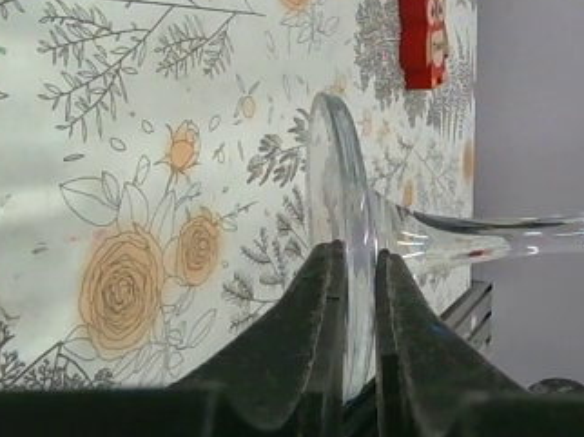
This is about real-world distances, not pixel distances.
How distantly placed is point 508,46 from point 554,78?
5.5 centimetres

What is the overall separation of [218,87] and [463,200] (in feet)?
1.34

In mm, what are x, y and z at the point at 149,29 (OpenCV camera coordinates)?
(-47, -63, 239)

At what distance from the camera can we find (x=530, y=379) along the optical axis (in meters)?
0.75

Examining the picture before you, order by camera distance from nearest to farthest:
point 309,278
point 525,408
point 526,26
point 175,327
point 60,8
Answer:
point 525,408
point 309,278
point 60,8
point 175,327
point 526,26

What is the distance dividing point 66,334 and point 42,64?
3.07 inches

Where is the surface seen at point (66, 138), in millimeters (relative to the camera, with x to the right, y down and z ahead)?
(-64, -23, 211)

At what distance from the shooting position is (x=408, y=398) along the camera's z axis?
75 mm

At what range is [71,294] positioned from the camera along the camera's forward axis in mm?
218

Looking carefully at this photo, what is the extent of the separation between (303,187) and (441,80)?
0.18 meters

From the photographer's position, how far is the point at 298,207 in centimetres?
34.5

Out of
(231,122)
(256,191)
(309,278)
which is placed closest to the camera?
(309,278)

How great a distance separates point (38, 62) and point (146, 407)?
0.600ft

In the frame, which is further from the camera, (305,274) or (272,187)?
(272,187)

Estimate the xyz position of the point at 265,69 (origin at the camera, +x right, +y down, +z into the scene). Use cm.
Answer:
(-1.1, -6.4, 30.8)

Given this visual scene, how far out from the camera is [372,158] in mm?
425

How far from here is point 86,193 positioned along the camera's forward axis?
0.722 feet

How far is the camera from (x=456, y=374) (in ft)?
0.27

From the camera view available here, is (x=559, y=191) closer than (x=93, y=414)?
No

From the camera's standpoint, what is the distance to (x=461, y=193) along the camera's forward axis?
0.63 metres

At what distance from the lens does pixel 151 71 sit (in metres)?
0.24

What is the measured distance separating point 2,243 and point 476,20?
0.59m

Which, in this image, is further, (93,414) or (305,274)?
(305,274)
